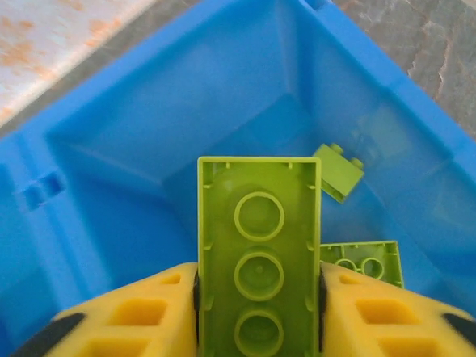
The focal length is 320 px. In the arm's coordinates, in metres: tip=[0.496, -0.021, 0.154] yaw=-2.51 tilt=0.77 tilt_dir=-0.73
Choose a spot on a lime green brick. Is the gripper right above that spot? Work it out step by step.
Lime green brick: pixel (259, 237)
Going straight down, the gripper lands at: (263, 279)
Gap right in the image ≈ 0.002 m
Gap up in the image ≈ 0.011 m
Image right, in the arm's axes = (cos(yaw), sin(yaw)) = (cos(-2.51), sin(-2.51)) = (-0.807, -0.590)
Image up, in the arm's axes = (-sin(yaw), cos(yaw)) = (0.590, -0.807)
Move = gap right × image right + gap up × image up = 0.002 × (-0.807, -0.590) + 0.011 × (0.590, -0.807) = (0.005, -0.010) m
New position = tip + move = (0.496, -0.021) + (0.005, -0.010) = (0.501, -0.031) m
Length of the move = √(0.005² + (-0.010)²) = 0.011 m
Lined up (within 0.02 m)? 0.011 < 0.02, so yes
